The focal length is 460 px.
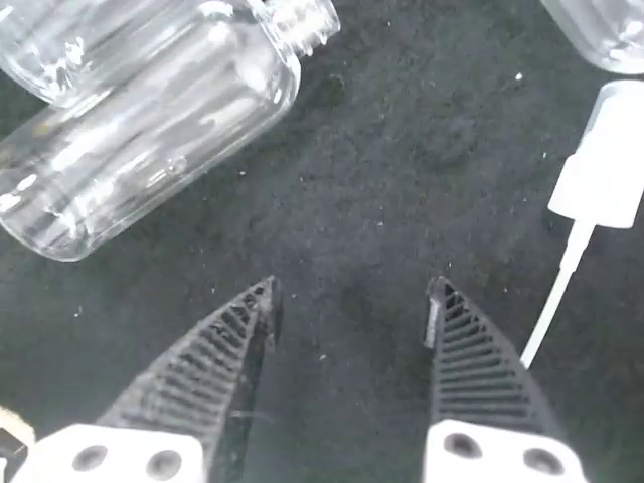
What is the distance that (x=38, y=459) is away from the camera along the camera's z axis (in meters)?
0.072

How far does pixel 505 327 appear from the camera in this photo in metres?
0.157

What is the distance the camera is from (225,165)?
0.515 feet

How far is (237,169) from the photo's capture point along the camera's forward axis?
157mm

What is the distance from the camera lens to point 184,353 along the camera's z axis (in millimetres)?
99

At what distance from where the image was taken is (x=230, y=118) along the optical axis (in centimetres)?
15.2

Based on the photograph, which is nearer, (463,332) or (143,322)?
(463,332)

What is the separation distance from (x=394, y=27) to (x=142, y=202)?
103 mm

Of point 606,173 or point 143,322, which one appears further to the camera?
point 143,322

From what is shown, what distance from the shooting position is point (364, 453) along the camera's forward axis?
167 millimetres

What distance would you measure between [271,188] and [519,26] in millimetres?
94

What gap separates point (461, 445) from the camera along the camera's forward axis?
0.077m

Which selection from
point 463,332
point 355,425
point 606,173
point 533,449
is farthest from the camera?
point 355,425

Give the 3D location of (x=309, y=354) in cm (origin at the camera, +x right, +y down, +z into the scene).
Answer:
(-0.2, 4.2, 16.3)

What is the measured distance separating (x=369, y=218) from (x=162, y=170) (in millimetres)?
73

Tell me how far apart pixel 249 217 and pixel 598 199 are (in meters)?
0.110

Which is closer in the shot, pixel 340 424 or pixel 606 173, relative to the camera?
pixel 606 173

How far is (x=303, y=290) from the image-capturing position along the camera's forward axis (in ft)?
0.527

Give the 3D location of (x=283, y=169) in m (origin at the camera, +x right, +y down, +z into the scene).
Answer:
(-0.011, -0.023, 0.155)

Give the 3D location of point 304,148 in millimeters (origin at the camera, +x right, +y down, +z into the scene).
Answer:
(-4, -30, 154)

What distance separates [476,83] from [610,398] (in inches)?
4.59

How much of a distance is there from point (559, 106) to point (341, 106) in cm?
6.9

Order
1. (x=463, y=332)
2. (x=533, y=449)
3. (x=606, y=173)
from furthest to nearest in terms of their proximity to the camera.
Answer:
(x=606, y=173)
(x=463, y=332)
(x=533, y=449)
